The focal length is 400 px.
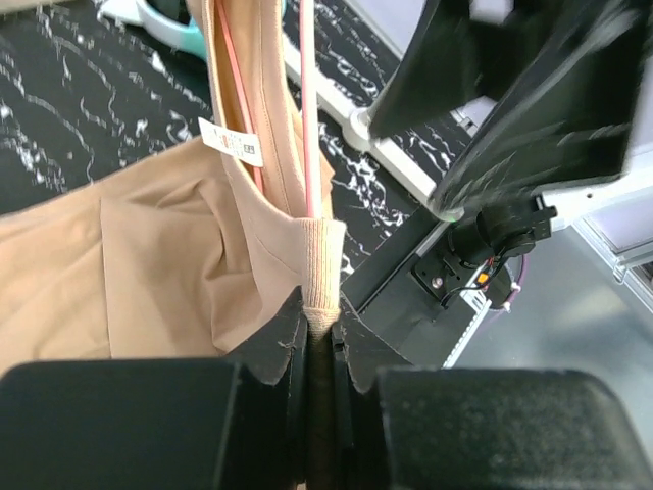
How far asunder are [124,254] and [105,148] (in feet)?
0.452

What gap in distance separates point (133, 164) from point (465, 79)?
348 mm

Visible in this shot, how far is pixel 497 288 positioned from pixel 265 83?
503mm

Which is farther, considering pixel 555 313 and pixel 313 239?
pixel 555 313

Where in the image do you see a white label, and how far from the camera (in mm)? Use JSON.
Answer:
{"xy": [233, 140], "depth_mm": 176}

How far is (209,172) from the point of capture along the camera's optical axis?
1.414 ft

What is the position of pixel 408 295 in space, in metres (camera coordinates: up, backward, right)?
(-0.059, -0.505, 0.102)

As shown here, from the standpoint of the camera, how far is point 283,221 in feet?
0.505

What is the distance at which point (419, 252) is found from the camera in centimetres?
53.7

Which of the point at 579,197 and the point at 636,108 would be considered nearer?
the point at 636,108

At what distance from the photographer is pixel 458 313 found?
1.722 ft

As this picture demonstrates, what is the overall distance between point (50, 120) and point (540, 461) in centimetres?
50.9

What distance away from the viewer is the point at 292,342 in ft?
0.305

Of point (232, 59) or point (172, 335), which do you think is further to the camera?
point (172, 335)

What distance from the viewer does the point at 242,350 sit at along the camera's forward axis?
0.289 ft

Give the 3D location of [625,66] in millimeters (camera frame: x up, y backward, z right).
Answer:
(69, -150, 114)

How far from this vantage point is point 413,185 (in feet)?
1.852

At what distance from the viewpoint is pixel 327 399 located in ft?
0.309
